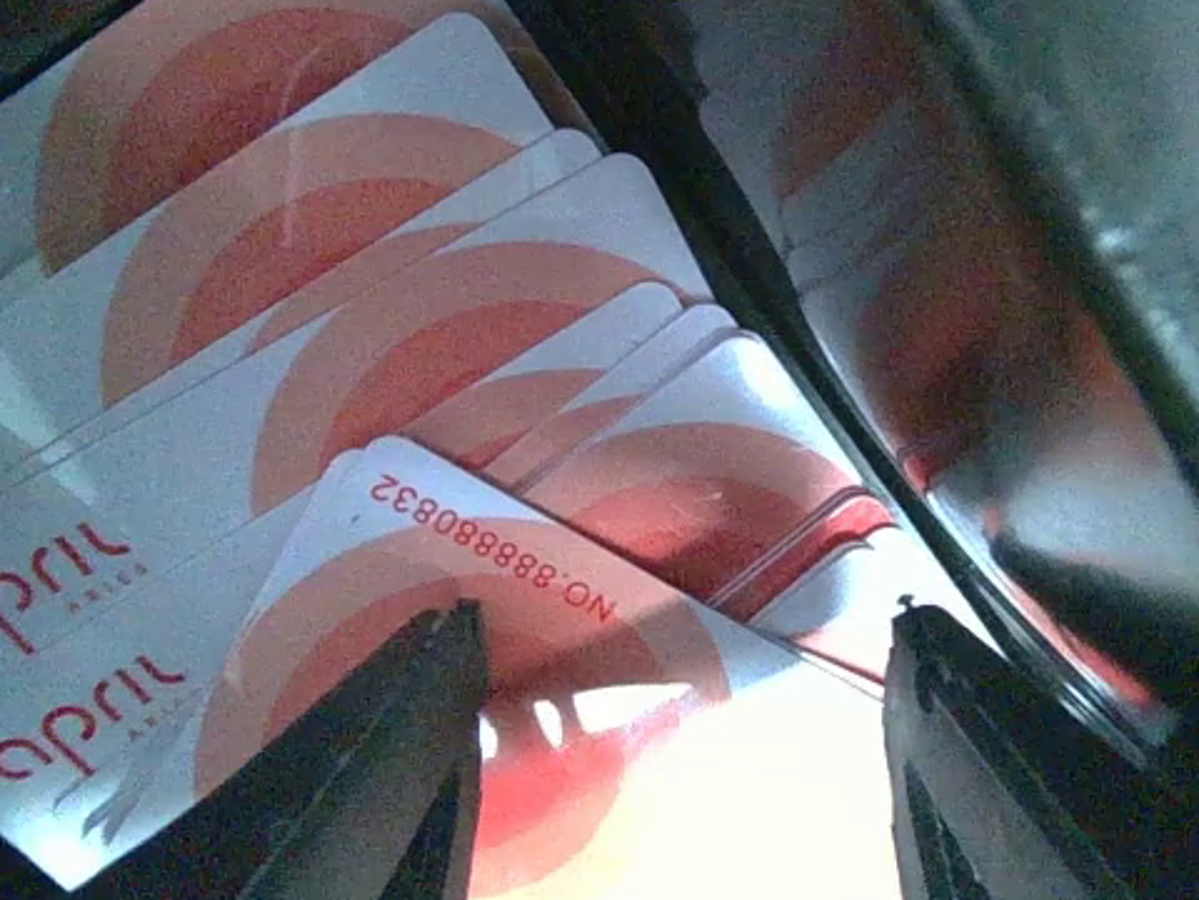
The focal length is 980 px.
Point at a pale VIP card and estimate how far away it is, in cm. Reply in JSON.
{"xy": [438, 113], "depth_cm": 9.1}
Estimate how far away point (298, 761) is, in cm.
6.5
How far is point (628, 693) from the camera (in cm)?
10.4
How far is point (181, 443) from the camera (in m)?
0.092
